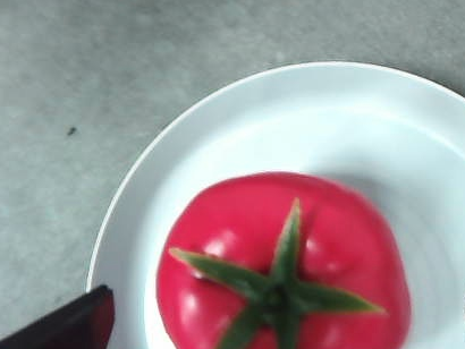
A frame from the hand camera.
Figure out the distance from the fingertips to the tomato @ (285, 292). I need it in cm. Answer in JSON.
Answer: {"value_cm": 2.0}
